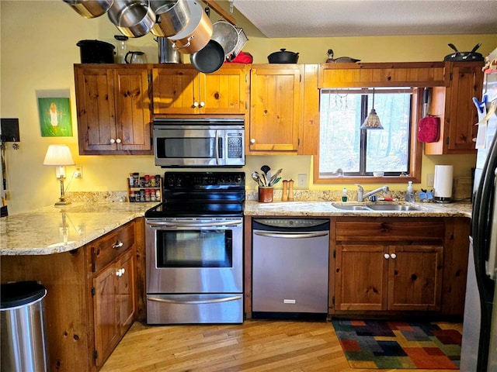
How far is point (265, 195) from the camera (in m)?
2.949
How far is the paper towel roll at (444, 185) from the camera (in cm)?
291.0
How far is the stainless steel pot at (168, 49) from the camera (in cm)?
278.5
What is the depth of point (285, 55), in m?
2.766
